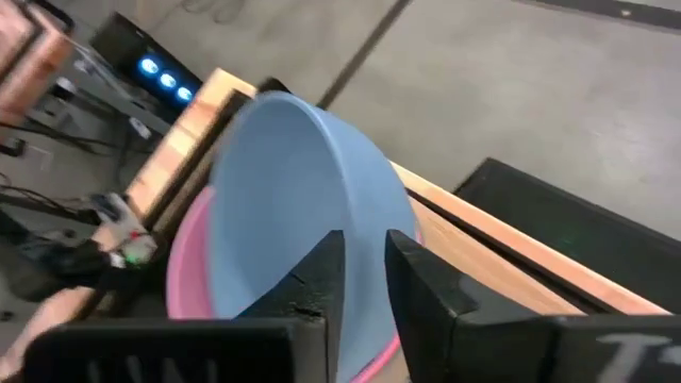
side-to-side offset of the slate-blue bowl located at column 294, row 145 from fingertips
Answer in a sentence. Laterally, the slate-blue bowl located at column 294, row 145 lies away from the gripper tips by 3.7 centimetres left.
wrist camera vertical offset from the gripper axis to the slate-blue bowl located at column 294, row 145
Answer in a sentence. In the end effector frame, the vertical misalignment between the approach axis and the slate-blue bowl located at column 294, row 145 is 1.0 centimetres up.
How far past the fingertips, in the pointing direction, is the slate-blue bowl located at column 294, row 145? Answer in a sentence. Projected onto the approach axis, the distance from the fingertips to the slate-blue bowl located at column 294, row 145 comes to 10.0 centimetres.
